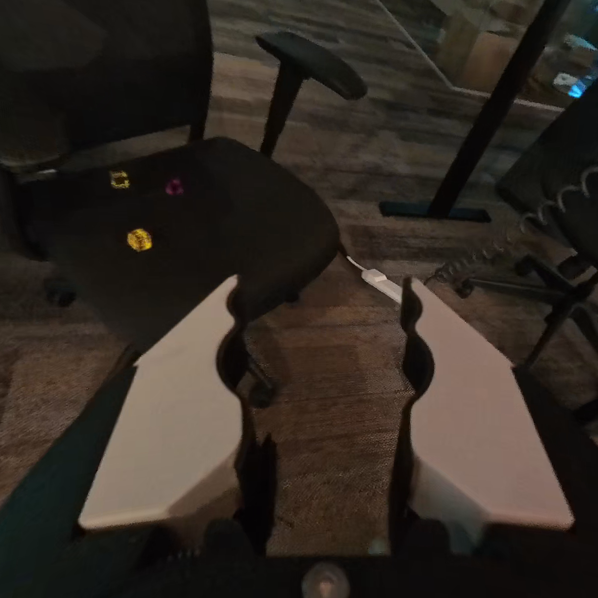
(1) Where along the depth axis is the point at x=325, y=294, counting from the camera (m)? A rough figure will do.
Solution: The point at x=325, y=294 lies at roughly 1.34 meters from the camera.
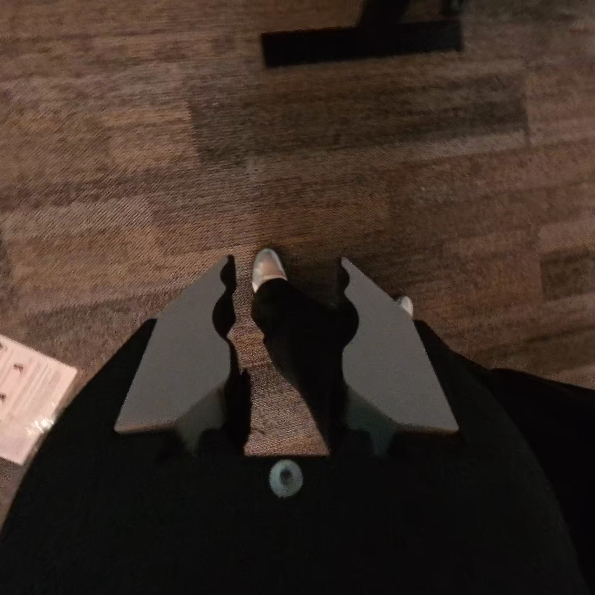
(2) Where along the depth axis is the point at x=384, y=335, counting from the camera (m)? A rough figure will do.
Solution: The point at x=384, y=335 lies at roughly 0.09 meters from the camera.
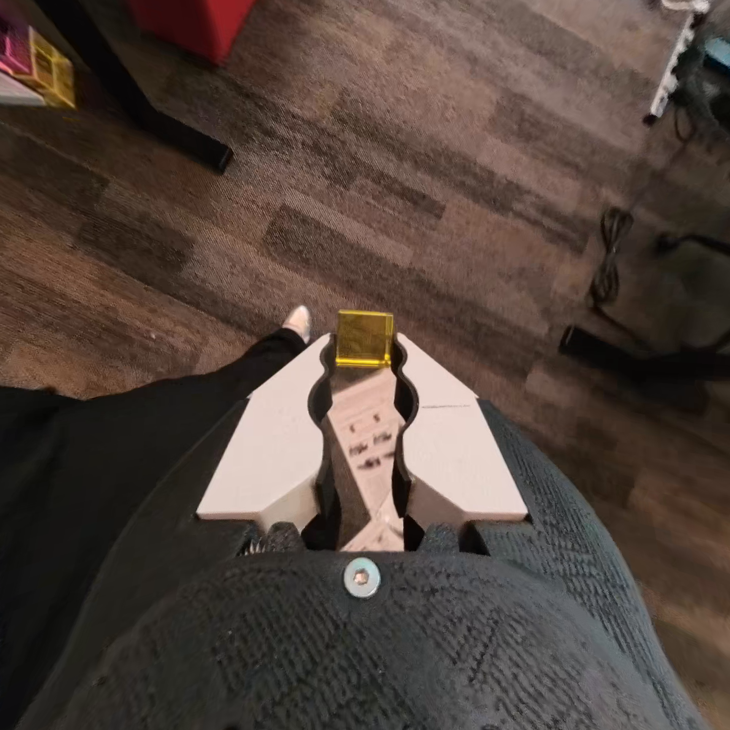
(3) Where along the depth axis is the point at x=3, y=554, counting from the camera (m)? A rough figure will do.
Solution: The point at x=3, y=554 lies at roughly 0.16 meters from the camera.
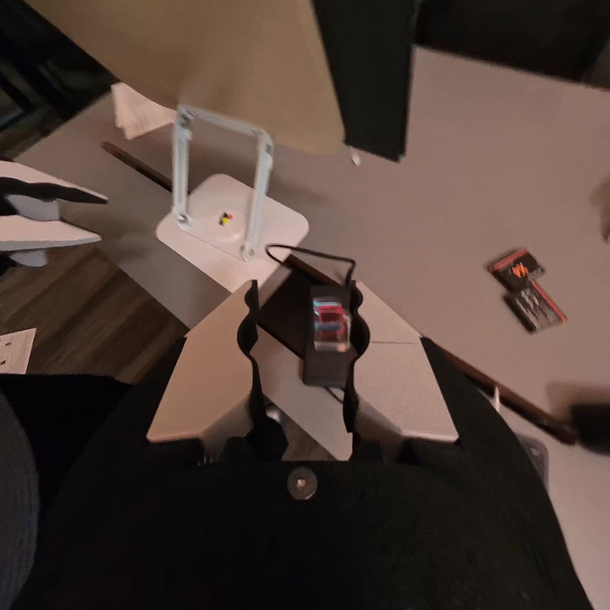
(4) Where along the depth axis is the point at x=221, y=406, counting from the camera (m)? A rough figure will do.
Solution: The point at x=221, y=406 lies at roughly 0.07 meters from the camera.
